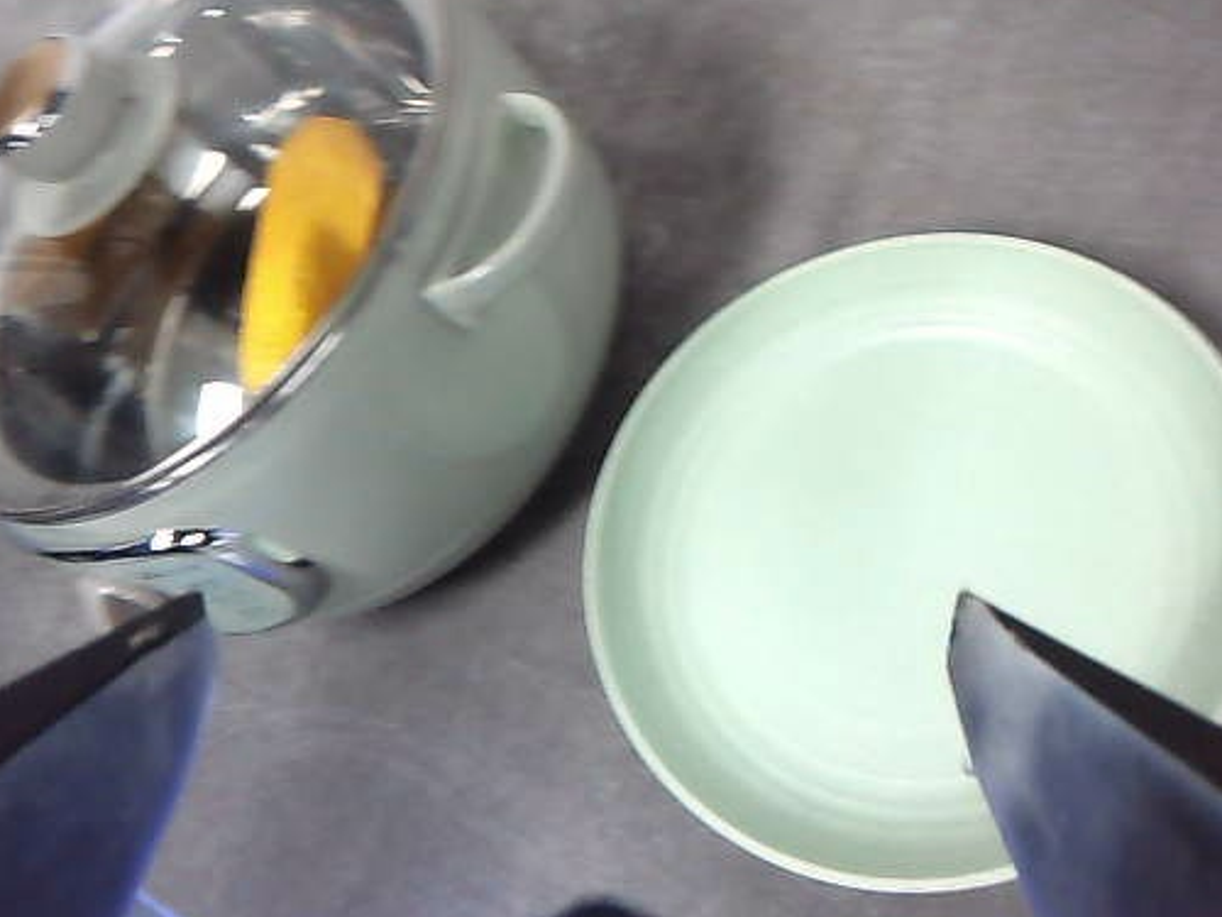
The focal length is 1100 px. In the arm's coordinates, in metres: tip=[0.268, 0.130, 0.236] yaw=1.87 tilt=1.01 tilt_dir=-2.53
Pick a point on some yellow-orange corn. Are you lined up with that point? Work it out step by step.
Yellow-orange corn: at (318, 245)
Going straight down, the gripper lands at: (910, 884)
Offset right in the image ~ -0.176 m
Offset up in the image ~ 0.228 m
Image right, in the arm's axes = (cos(yaw), sin(yaw)) = (cos(1.87), sin(1.87)) = (-0.295, 0.956)
Image up, in the arm's axes = (-sin(yaw), cos(yaw)) = (-0.956, -0.295)
Move = offset right * image right + offset up * image up = -0.176 * (-0.295, 0.956) + 0.228 * (-0.956, -0.295) = (-0.166, -0.236) m
New position = tip + move = (0.268, 0.130) + (-0.166, -0.236) = (0.102, -0.106) m
Distance to move = sqrt((-0.166)**2 + (-0.236)**2) = 0.289 m
Lined up (within 0.02 m)? 0.289 >= 0.02, so no
